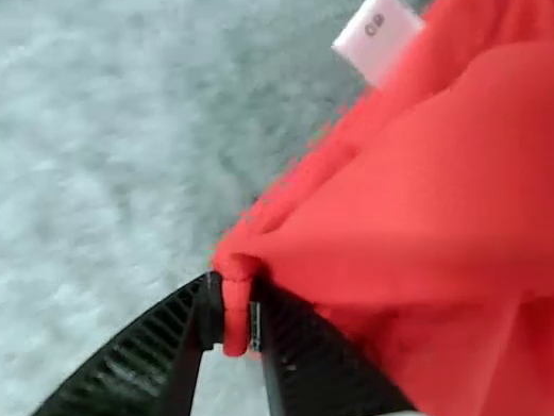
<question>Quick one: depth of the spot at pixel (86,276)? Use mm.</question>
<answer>The camera is 127 millimetres from the spot at pixel (86,276).</answer>
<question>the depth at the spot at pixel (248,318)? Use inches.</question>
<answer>4.8 inches, roughly.</answer>
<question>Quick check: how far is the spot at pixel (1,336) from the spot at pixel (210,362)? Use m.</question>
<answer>Approximately 0.058 metres.</answer>
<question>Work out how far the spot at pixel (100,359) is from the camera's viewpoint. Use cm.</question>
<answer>The spot at pixel (100,359) sits about 9.4 centimetres away.</answer>
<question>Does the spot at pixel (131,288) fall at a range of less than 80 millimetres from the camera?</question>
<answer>Nope.</answer>
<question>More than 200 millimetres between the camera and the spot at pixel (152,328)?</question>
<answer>Nope.</answer>
